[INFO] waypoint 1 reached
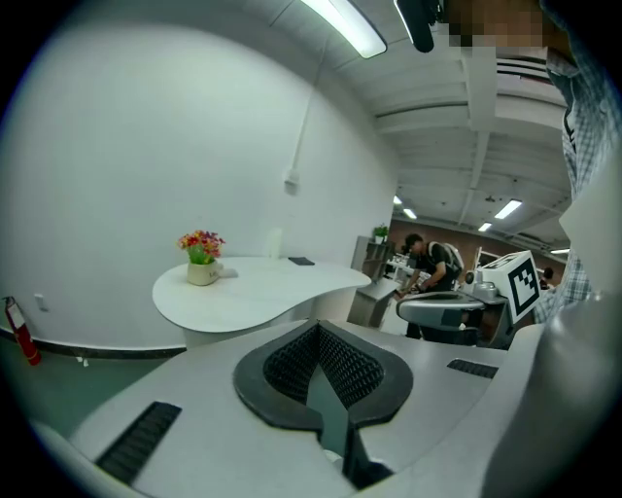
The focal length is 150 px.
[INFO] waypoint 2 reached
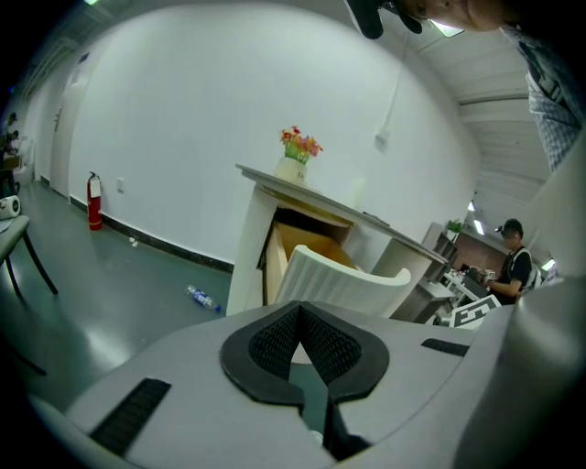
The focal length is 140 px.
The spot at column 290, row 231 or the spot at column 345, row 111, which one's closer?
The spot at column 290, row 231
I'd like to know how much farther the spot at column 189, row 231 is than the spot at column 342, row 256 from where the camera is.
1.4 ft
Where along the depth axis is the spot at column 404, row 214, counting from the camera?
3.3 ft
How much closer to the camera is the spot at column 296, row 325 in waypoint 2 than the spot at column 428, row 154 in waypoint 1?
5.5 ft
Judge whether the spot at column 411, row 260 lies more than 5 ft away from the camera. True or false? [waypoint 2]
False
